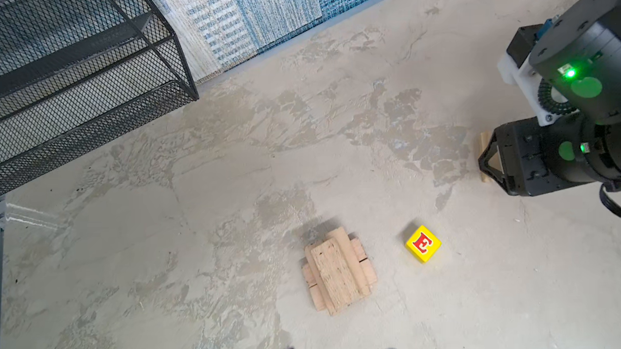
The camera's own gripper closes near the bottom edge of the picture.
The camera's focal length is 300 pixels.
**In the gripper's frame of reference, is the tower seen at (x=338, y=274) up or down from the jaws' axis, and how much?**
Down: 0.135 meters

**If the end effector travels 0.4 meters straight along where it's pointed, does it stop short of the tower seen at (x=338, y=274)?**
Nope

